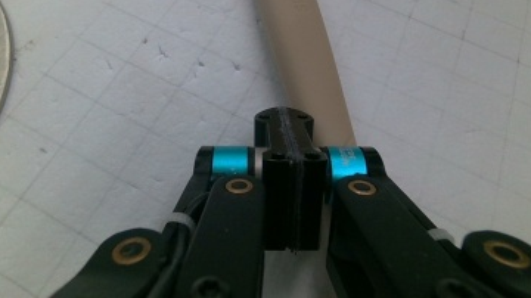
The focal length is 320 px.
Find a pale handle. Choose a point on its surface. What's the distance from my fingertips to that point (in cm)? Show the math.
Where the fingertips would meet: at (276, 142), depth ≈ 11.4 cm
Pale handle: at (286, 3), depth ≈ 11.5 cm
Forward = object depth - fingertip depth = 11.5 - 11.4 = 0.1 cm
Right of the fingertips ≈ 0.4 cm
Down from the fingertips ≈ -5.0 cm
Straight-line distance = sqrt(forward^2 + right^2 + down^2) = sqrt(0.1^2 + 0.4^2 + (-5.0)^2) = 5.0 cm
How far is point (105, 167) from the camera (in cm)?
10.9
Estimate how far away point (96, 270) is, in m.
0.050
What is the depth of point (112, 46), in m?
0.128
